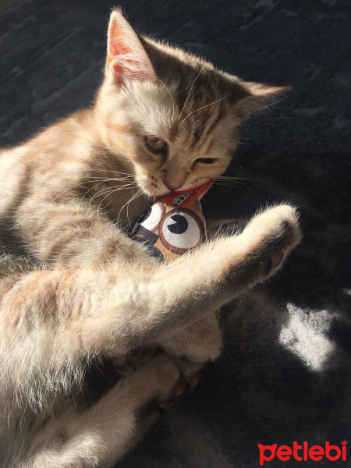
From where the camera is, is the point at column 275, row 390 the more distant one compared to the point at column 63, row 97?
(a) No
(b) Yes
(a)

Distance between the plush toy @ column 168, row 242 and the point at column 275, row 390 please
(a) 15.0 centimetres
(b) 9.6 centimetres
(b)

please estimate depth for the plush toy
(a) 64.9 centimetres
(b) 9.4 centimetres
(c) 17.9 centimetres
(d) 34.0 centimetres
(d)

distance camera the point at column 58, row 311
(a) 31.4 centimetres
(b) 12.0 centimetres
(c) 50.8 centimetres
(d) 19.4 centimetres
(a)

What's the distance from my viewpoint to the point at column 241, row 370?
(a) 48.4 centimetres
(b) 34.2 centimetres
(b)

